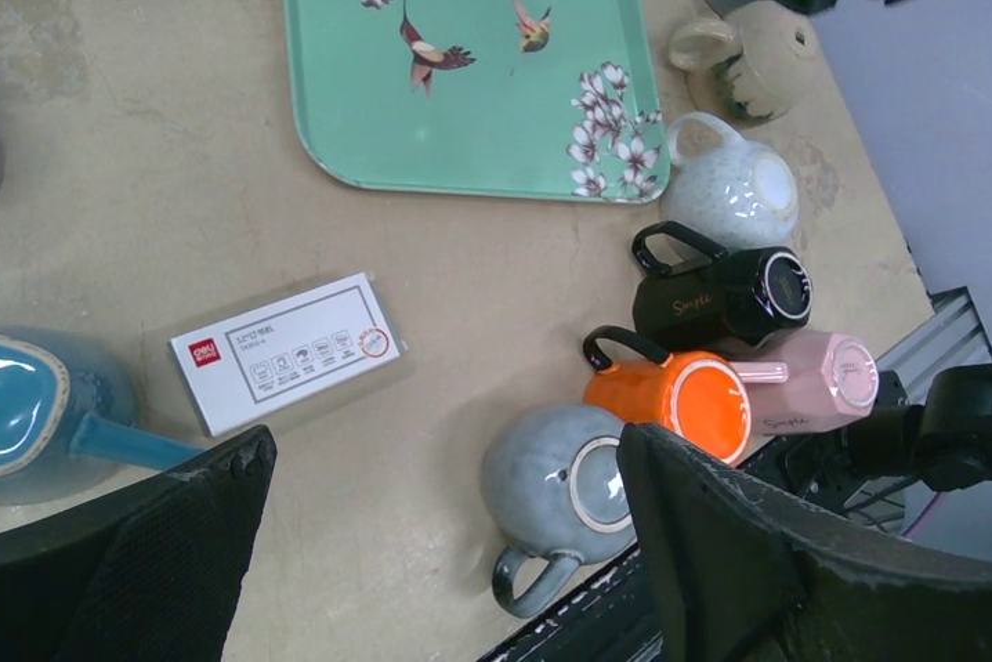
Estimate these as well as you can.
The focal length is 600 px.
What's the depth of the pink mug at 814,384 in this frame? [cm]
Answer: The distance between the lens and the pink mug at 814,384 is 40.9cm.
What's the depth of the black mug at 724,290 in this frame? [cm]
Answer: The distance between the lens and the black mug at 724,290 is 40.7cm.
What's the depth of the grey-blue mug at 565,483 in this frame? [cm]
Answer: The distance between the lens and the grey-blue mug at 565,483 is 32.7cm.
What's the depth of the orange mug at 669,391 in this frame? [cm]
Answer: The distance between the lens and the orange mug at 669,391 is 37.3cm.
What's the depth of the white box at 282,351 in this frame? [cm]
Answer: The distance between the lens and the white box at 282,351 is 32.3cm.
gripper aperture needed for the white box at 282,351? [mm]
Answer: The real width of the white box at 282,351 is roughly 55mm.
